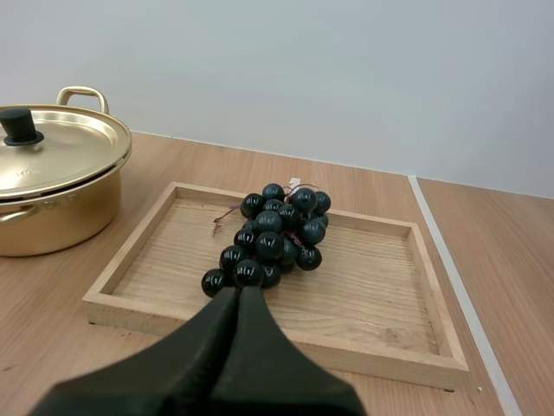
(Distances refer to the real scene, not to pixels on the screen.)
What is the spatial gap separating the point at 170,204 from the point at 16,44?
333mm

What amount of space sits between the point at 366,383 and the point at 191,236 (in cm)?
18.9

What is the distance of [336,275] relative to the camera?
293 mm

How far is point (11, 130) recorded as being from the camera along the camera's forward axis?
0.27 meters

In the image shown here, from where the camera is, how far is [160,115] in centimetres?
47.4

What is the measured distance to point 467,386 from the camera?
0.23 metres

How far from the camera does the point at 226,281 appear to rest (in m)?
0.23

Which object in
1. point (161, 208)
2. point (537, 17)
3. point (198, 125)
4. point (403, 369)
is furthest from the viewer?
point (198, 125)

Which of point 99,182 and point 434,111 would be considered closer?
point 99,182

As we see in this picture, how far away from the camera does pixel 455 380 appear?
0.728 ft

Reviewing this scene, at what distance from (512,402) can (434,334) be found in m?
0.06

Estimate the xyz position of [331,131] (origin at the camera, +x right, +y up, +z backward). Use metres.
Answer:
(0.071, 0.109, -0.458)

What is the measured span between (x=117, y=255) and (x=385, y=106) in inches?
14.00

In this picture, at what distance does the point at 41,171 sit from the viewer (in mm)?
255

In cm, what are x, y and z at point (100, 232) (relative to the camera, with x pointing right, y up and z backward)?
(-16.7, -2.0, -31.2)

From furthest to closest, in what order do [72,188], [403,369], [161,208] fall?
[161,208] → [72,188] → [403,369]

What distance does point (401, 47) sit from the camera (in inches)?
15.32

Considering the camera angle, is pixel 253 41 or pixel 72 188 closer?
pixel 72 188

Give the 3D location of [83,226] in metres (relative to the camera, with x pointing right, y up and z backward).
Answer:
(-0.168, -0.013, -0.285)

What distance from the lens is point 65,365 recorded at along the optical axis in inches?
8.31

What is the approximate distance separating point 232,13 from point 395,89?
217 mm

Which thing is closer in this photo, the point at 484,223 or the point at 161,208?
the point at 161,208

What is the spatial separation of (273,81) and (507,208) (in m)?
0.35
